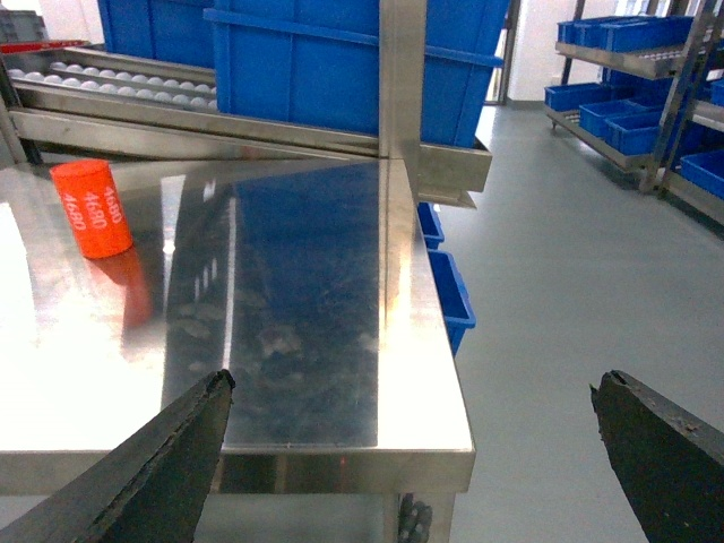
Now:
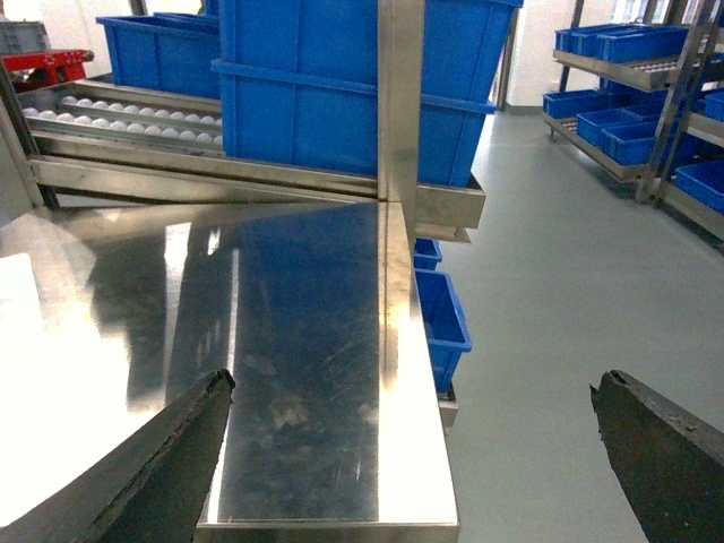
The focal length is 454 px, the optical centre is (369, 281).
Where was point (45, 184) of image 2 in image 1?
[28, 139]
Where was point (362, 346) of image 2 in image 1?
[361, 281]
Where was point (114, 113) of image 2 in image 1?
[105, 79]
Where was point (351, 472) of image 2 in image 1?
[348, 398]
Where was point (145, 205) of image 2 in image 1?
[134, 161]
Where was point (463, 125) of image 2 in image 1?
[468, 79]
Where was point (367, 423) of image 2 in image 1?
[366, 352]
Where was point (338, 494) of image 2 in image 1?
[334, 420]
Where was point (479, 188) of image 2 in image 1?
[485, 149]
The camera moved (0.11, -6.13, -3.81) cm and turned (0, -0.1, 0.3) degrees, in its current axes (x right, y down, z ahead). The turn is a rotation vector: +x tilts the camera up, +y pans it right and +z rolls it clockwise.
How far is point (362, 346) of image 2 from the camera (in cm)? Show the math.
In image 1: (361, 281)
Lens distortion: small
Corrected for the turn = (361, 281) rotated by (0, 0.1, -0.3) degrees = (362, 281)
Disparity in y = 281 - 346 = -65 px
Pixels from centre = 281 - 281 = 0 px
Depth = (focal length × move down - pixels from centre × move ahead) / disparity = (454 × (-6.13) - 0 × (-3.81)) / (-65) = (-2783.02 - 0) / (-65) = -2783.02 / (-65) = 42.8 cm
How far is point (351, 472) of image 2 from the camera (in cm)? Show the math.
In image 1: (348, 398)
Lens distortion: small
Corrected for the turn = (348, 398) rotated by (0, 0.1, -0.3) degrees = (349, 398)
Disparity in y = 398 - 472 = -74 px
Pixels from centre = 398 - 281 = 117 px
Depth = (focal length × move down - pixels from centre × move ahead) / disparity = (454 × (-6.13) - 117 × (-3.81)) / (-74) = (-2783.02 - (-445.77)) / (-74) = -2337.25 / (-74) = 31.6 cm
